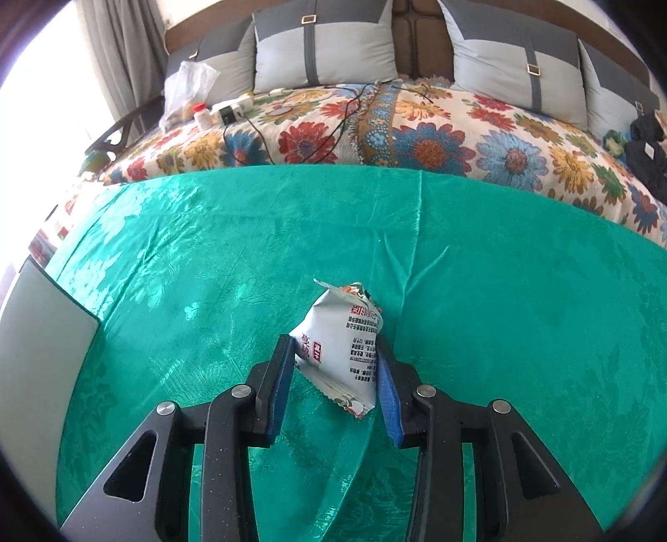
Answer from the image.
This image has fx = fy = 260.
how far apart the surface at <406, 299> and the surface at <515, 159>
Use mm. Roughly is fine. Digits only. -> 449
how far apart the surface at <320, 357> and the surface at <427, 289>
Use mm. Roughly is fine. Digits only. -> 74
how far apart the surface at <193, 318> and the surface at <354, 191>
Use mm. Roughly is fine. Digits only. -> 155
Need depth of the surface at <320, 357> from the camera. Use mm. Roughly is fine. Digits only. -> 106
